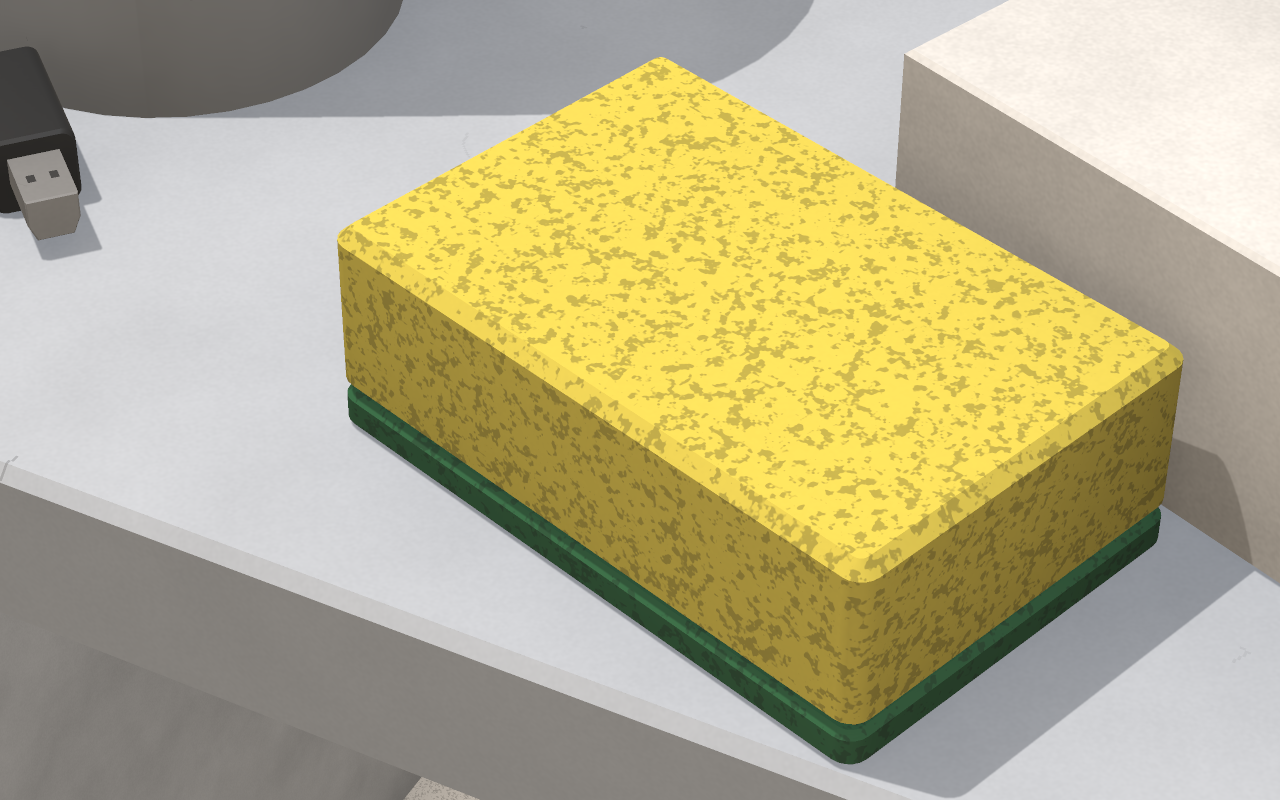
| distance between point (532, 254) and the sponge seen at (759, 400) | 4.2 cm |
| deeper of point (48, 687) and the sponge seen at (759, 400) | point (48, 687) |
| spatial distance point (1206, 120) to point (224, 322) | 14.4 cm |
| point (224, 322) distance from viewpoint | 47.5 cm |
